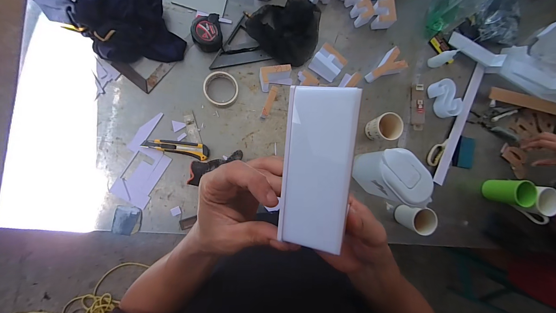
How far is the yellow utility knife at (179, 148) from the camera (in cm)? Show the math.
Edges: (145, 140), (209, 155)
Real size across the line of sight: about 17.1 cm
Size in pixels = sqrt((209 - 145)^2 + (155 - 140)^2) = 66 px
Focal length: about 240 px
Distance = focal length * real size / size in pixels = 240 * 17.1 / 66 = 62.2 cm
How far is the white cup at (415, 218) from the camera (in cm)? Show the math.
Edges: (394, 217), (437, 223)
Real size across the line of sight: about 12.6 cm
Size in pixels = sqrt((437 - 394)^2 + (223 - 217)^2) = 43 px
Distance = focal length * real size / size in pixels = 240 * 12.6 / 43 = 70.3 cm
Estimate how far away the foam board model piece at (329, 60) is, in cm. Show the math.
Edges: (336, 50), (318, 75)
Real size across the line of sight: about 8.6 cm
Size in pixels = sqrt((336 - 318)^2 + (75 - 50)^2) = 31 px
Distance = focal length * real size / size in pixels = 240 * 8.6 / 31 = 66.6 cm
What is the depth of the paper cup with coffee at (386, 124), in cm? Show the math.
Edges: (364, 127), (403, 126)
Real size across the line of sight: about 11.1 cm
Size in pixels = sqrt((403 - 364)^2 + (127 - 126)^2) = 39 px
Distance = focal length * real size / size in pixels = 240 * 11.1 / 39 = 68.3 cm
